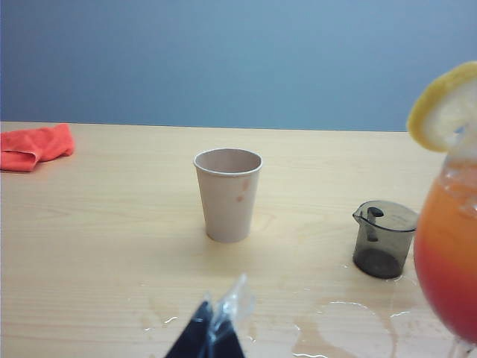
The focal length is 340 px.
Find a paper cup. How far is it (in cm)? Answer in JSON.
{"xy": [229, 194], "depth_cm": 35.6}
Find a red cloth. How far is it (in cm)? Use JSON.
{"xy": [33, 146], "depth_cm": 57.0}
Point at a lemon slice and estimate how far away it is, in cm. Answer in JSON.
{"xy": [444, 108], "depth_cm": 14.8}
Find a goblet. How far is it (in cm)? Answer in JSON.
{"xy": [450, 262], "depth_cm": 14.5}
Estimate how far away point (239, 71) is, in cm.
73.5
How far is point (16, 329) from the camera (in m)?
0.279
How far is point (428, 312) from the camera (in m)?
0.308
